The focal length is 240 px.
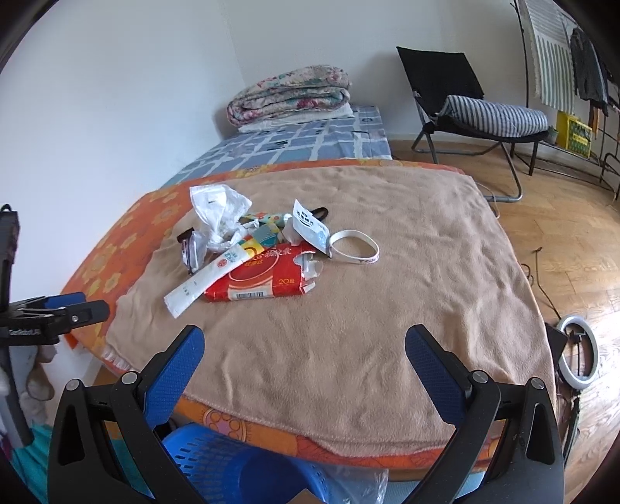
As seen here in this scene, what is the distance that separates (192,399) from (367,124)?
118.5 cm

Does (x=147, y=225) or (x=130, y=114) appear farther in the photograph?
(x=130, y=114)

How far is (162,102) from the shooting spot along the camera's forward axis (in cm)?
85.4

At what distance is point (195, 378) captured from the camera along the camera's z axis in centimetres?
23.1

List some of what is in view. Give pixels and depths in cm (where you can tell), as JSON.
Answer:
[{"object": "red pack", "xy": [263, 277], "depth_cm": 29.5}, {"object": "band", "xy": [355, 252]}, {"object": "white tube wrapper", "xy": [205, 277], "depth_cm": 29.9}, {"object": "ring light", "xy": [579, 351]}]

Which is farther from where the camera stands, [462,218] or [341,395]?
[462,218]

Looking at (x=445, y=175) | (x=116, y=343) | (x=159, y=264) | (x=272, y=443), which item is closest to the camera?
(x=272, y=443)

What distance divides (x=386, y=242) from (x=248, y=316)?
21.4 centimetres

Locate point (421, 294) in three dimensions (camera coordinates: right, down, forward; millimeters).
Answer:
(137, 43, 256)

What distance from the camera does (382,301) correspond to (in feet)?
0.853

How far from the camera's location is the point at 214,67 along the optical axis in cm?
116.3

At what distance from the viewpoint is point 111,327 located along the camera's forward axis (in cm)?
30.9

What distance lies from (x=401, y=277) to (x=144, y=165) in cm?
110.8

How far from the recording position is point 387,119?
1.503 metres

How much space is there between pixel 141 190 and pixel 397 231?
1033mm

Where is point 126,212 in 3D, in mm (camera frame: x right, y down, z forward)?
(-730, -184, 761)

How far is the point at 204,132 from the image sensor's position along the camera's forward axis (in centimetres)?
119.0

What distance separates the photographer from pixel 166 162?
3.167 feet
